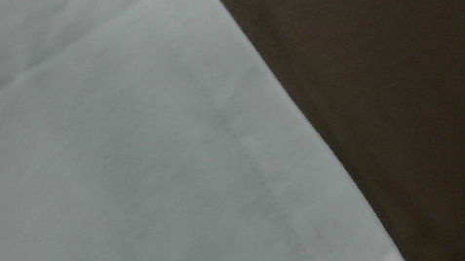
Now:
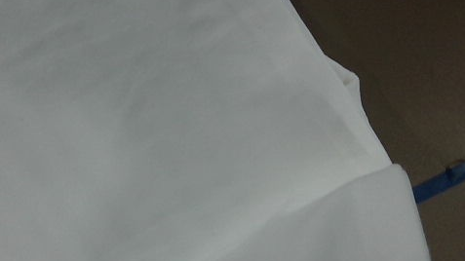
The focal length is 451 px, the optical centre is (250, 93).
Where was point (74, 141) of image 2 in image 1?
out of view
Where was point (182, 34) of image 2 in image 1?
[166, 238]
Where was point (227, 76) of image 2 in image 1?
out of view
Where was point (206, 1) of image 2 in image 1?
[207, 178]
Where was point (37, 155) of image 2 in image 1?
out of view
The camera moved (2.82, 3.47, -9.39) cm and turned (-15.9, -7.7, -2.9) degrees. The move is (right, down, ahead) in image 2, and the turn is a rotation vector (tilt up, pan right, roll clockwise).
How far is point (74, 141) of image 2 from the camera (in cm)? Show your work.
In image 1: out of view, so can't triangulate
Depth by eye ≈ 25.2 cm
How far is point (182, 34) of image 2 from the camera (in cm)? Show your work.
In image 1: (166, 238)
Lens distortion: small
Without the rotation = (166, 238) rotated by (15.9, 7.7, 2.9) degrees = (227, 104)
Shift in y = 104 - 34 = 70 px
Pixels from centre = 104 - 93 = 11 px
Depth = (focal length · move down - pixels from centre · move ahead) / shift = (451 · 3.47 - 11 · (-9.39)) / 70 = (1564.97 - (-103.29)) / 70 = 1668.26 / 70 = 23.8 cm
